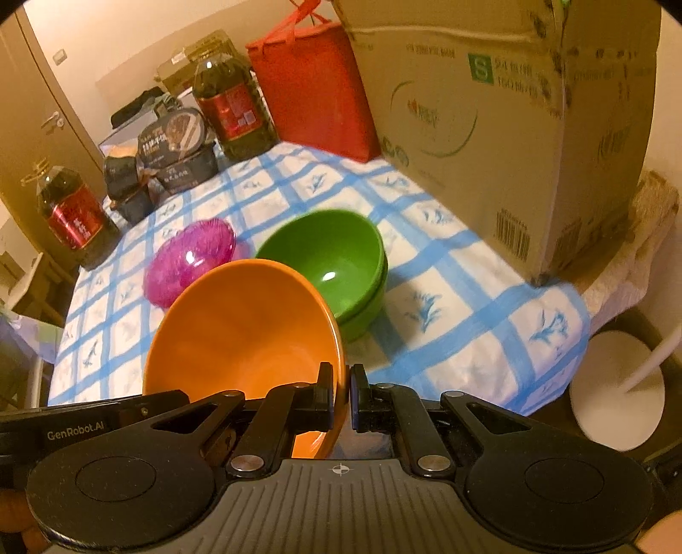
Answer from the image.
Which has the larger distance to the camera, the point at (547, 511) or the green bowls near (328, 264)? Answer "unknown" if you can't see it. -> green bowls near (328, 264)
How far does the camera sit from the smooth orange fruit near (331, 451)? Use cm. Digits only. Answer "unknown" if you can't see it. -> unknown
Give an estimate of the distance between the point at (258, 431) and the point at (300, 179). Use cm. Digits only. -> 62.1
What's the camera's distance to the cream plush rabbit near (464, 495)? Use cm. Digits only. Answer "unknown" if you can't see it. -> unknown
